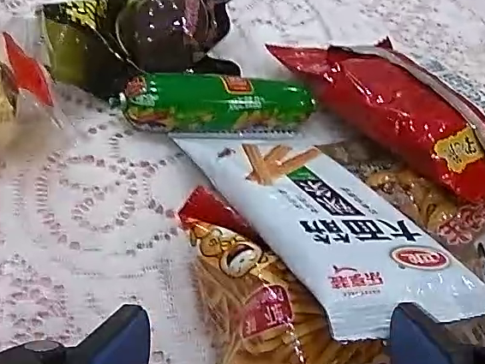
If the robot grabbed the red packet at pixel (404, 116) when it meant to grab the green sausage, did it err to the right or left?
right
Suppose someone mistakenly exchanged the positions of the green sausage and the white packet at pixel (336, 236). Would the green sausage end up on the left or right of the white packet at pixel (336, 236) from this camera's view?
right
If this photo were flipped vertically, top to bottom, would the dark wrapper be on the left or right side of the white packet at pixel (336, 236)?
left
When swapping the red packet at pixel (404, 116) and the dark wrapper, which object travels toward the left of the frame: the red packet at pixel (404, 116) or the dark wrapper?
the red packet
If the image is covered over from the top downward, is the white packet at pixel (336, 236) hidden before the green sausage?
no
With y growing downward, would a filter keeping objects whose y is smaller than the y of the red packet at pixel (404, 116) keep the dark wrapper?
yes
